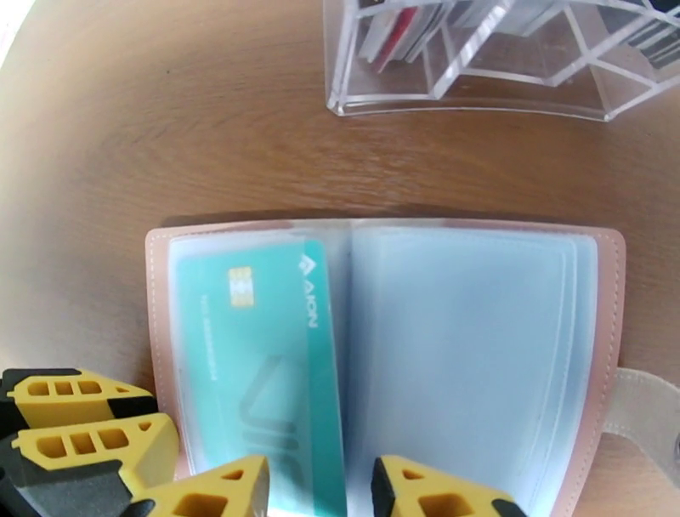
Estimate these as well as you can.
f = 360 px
Give the sideways direction in the photo in which the teal credit card must be moved to align with the gripper.
right
To reach the teal credit card, does the small pink folding wallet need to go left or right, judging by the image?
left
Would a 10 mm advance of the gripper leave its fingertips short of the spot where they're even with the teal credit card? Write 1 for yes and 0 for no.
1
